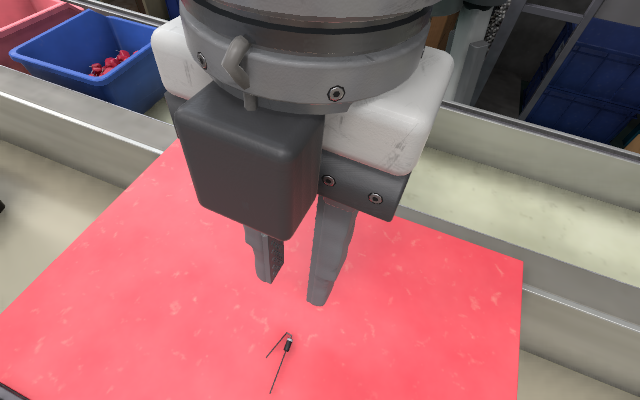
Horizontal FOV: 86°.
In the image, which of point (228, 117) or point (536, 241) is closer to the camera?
point (228, 117)

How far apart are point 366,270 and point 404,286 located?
0.099 ft

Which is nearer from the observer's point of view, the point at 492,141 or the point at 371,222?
the point at 371,222

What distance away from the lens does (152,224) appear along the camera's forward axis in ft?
0.92

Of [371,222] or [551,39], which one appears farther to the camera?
[551,39]

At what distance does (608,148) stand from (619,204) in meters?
0.08

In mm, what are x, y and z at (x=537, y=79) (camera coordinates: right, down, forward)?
(1048, -581, 1670)

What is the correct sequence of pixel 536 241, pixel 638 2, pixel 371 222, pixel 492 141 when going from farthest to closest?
pixel 638 2
pixel 492 141
pixel 536 241
pixel 371 222

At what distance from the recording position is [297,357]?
22.5 centimetres

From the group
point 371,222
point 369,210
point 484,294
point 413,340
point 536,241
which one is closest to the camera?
point 369,210

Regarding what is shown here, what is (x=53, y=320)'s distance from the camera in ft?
0.75

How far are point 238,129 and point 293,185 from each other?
18 millimetres

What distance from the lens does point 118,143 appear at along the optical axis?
34.6 cm

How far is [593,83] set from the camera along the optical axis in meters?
1.43

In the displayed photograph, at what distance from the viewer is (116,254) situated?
261 millimetres

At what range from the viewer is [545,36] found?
1.71 meters

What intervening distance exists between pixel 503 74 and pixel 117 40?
1914 mm

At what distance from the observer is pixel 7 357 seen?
0.21 meters

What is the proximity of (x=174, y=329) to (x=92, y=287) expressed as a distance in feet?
0.23

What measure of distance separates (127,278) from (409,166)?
238 millimetres

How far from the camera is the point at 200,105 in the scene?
82 millimetres

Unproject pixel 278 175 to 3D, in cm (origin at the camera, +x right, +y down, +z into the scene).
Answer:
(-0.9, -0.6, 7.9)

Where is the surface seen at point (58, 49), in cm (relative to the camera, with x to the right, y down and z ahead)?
(-34.0, -19.5, 45.0)
